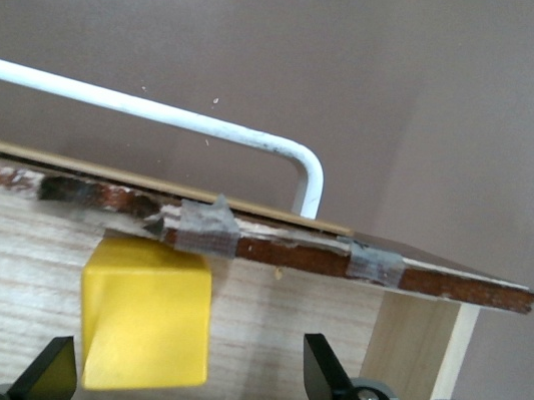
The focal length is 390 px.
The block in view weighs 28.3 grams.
Prompt: How close are the fingertips to the white handle at (124, 104), distance-wise?
Response: Looks like 0.101 m.

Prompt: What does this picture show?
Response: A yellow block sits on a pale wood-grain surface between two black gripper fingers, beside a worn board edge and a white bar handle.

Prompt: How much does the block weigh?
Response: 28.3 grams

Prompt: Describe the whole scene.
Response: A yellow block rests on a light wood-grain surface, with black gripper fingers at the bottom of the view. A worn, reddish-brown board edge with pieces of grey tape runs diagonally across the photo. Beyond it, a bent white handle stands out against a plain brownish-grey background.

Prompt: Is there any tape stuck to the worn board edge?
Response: Yes, there are pieces of greyish tape on it.

Prompt: How far must the end effector travel sideways and vertically to aim directly at the block at (148, 314)?
Response: 0.014 m to the left and 0.021 m up, roughly.

